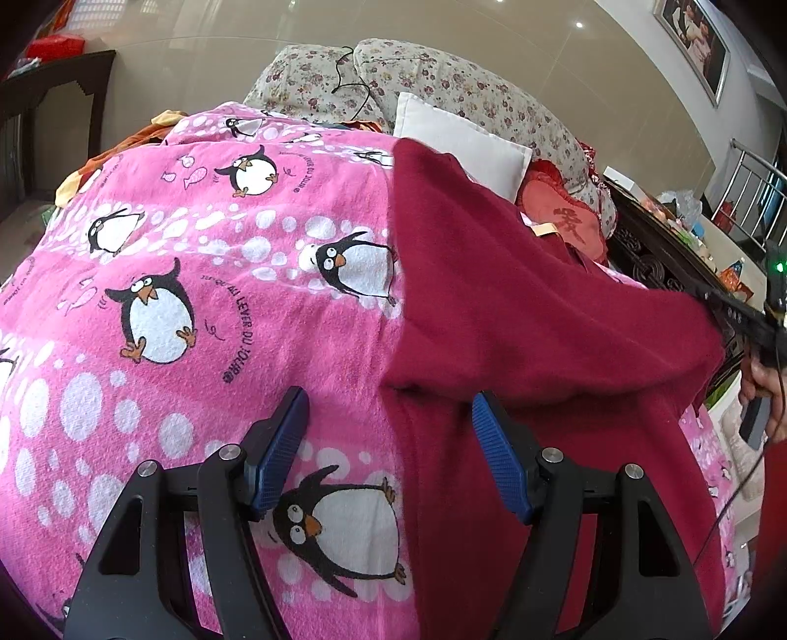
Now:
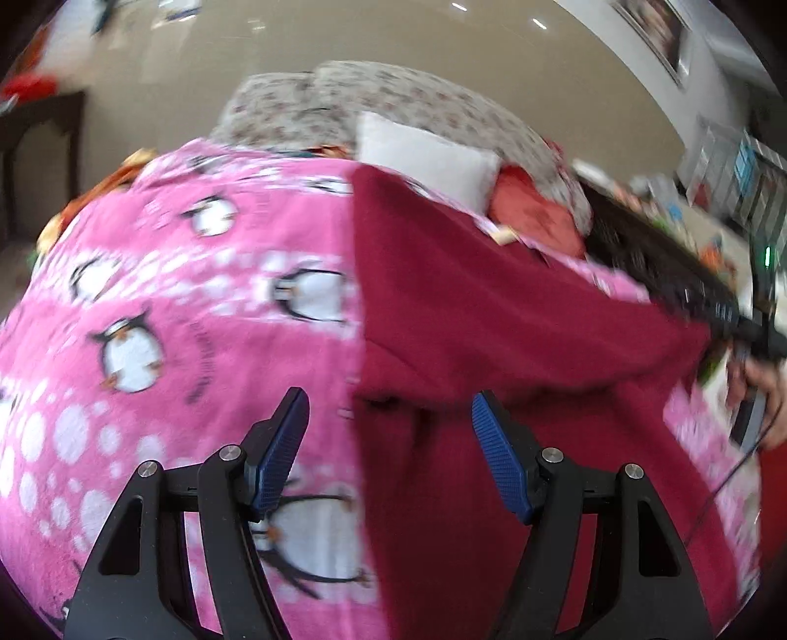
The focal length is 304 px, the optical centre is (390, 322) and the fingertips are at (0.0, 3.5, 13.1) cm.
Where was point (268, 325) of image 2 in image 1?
[312, 295]
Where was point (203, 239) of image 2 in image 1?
[242, 197]
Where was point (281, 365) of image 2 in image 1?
[325, 341]
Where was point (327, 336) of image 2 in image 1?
[374, 313]
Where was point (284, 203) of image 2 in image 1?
[331, 169]
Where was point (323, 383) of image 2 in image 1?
[368, 364]
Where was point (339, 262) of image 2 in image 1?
[388, 236]
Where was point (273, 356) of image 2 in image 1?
[317, 330]
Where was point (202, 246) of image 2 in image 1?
[240, 205]
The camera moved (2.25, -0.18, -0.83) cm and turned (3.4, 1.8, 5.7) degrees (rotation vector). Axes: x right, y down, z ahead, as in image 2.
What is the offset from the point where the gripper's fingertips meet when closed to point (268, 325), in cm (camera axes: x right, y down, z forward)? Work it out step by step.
Match in image 1: (312, 295)
Lens distortion: too large to triangulate
Estimated depth ≈ 16.1 cm
Right of the camera ≈ -6.9 cm
Down from the camera ≈ 0.1 cm
From the fingertips = (right, down, depth) - fingertips = (-6.9, 0.1, 16.1) - (0.0, 3.5, 13.1) = (-6.9, -3.4, 3.0) cm
Between the fingers? no
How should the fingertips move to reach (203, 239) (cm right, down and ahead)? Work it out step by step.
Match in image 1: (242, 197)
Lens distortion: too large to triangulate
Estimated depth ≈ 18.1 cm
Right of the camera ≈ -13.3 cm
Down from the camera ≈ -6.0 cm
From the fingertips = (right, down, depth) - fingertips = (-13.3, -6.0, 18.1) - (0.0, 3.5, 13.1) = (-13.3, -9.5, 5.0) cm
Between the fingers? no
